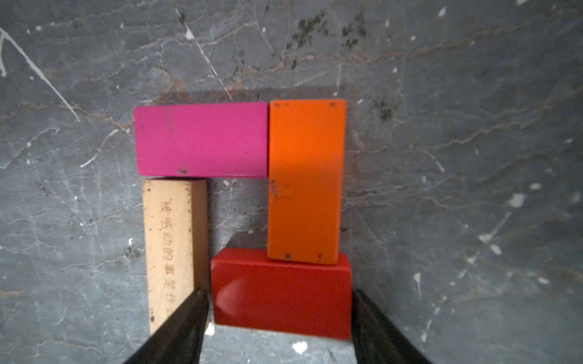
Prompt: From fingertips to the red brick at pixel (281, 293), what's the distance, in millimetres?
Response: Estimated at 12 mm.

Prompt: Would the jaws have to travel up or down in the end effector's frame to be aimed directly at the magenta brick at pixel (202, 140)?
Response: Move the gripper up.

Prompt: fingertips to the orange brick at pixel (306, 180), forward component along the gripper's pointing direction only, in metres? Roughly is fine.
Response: About 0.01 m.

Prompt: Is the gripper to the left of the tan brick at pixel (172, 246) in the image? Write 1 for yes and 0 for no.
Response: 0

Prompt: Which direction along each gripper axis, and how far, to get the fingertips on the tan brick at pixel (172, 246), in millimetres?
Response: The hand-frame displacement from the fingertips to the tan brick at pixel (172, 246) is 51 mm left, 22 mm up and 9 mm forward.

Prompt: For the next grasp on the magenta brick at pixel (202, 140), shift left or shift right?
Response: I'm going with left.

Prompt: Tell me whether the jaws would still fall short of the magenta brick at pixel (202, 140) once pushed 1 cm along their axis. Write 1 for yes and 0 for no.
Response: 1

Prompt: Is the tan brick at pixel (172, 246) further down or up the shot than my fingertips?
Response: The tan brick at pixel (172, 246) is further up in the shot.

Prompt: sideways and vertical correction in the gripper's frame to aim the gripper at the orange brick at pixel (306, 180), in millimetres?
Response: Move the gripper 9 mm right and 53 mm up.

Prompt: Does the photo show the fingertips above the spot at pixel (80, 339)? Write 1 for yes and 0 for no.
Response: 1.

